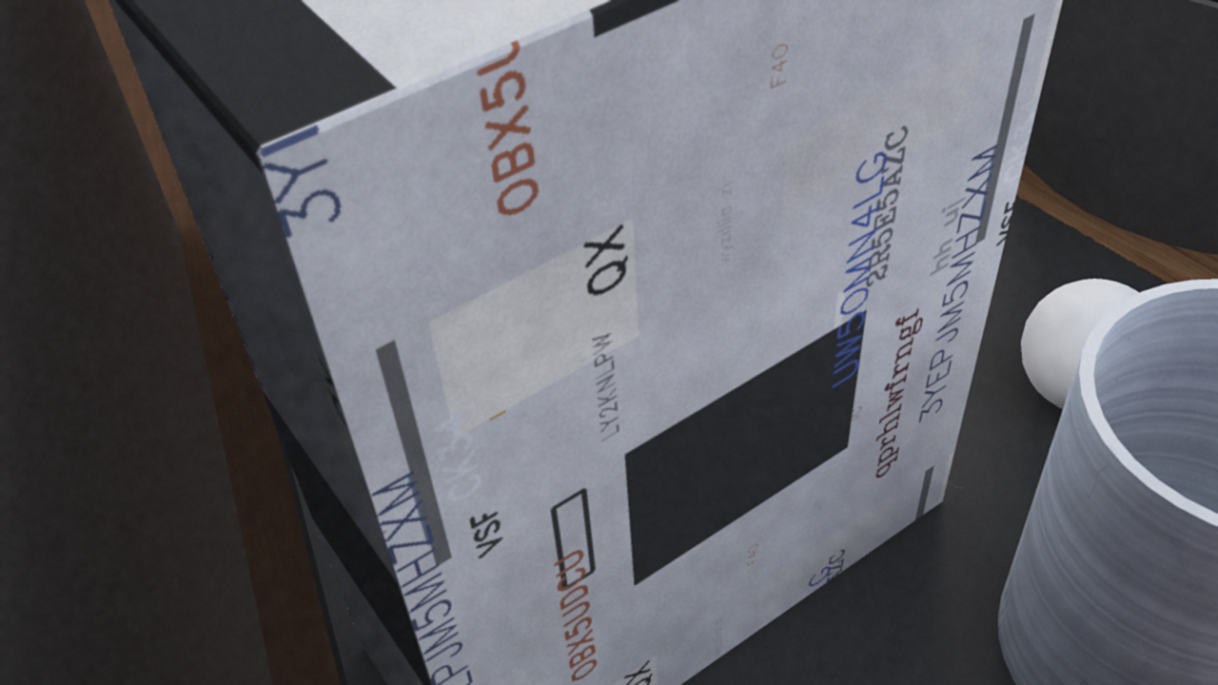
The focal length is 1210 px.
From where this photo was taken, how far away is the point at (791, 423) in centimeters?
approximately 28.0 centimeters
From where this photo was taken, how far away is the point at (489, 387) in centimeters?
approximately 20.7 centimeters
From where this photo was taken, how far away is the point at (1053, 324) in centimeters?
approximately 36.7 centimeters
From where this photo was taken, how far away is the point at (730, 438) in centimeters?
approximately 26.7 centimeters
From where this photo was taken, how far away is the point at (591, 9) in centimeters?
approximately 17.3 centimeters
